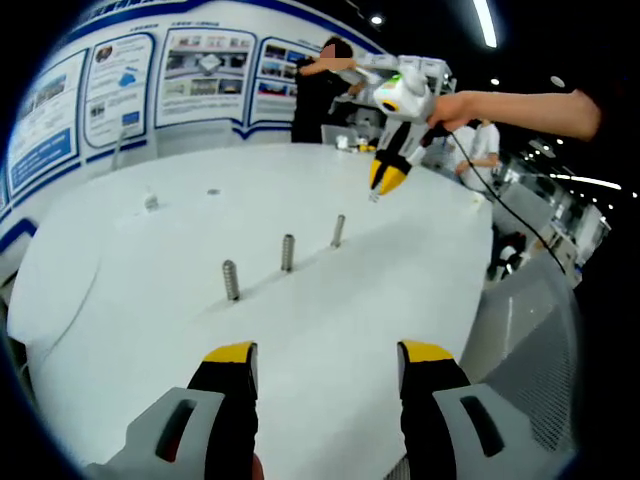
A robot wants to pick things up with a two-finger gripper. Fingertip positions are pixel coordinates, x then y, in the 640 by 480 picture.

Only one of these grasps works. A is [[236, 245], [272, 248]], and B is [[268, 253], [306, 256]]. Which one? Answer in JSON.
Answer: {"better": "B", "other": "misses"}

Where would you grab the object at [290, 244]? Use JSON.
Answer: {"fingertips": [[272, 253], [303, 255]]}

